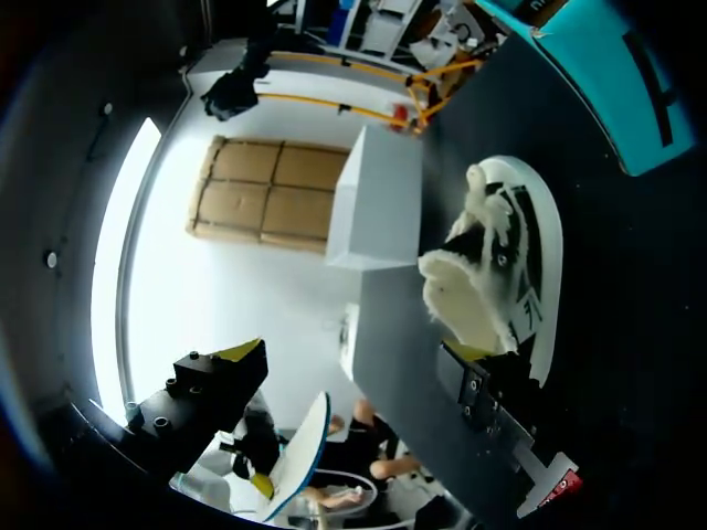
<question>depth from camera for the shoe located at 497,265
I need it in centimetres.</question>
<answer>Estimated at 14.5 cm.</answer>
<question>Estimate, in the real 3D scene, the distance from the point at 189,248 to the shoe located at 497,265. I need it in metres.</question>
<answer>1.869 m</answer>
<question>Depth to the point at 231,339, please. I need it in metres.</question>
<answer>Roughly 1.451 m from the viewpoint.</answer>
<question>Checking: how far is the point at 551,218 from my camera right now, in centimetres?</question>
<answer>It's about 14.8 cm away.</answer>
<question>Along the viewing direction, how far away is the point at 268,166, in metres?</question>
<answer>I'd estimate 1.507 m.</answer>
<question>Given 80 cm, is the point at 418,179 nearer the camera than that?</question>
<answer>Yep.</answer>
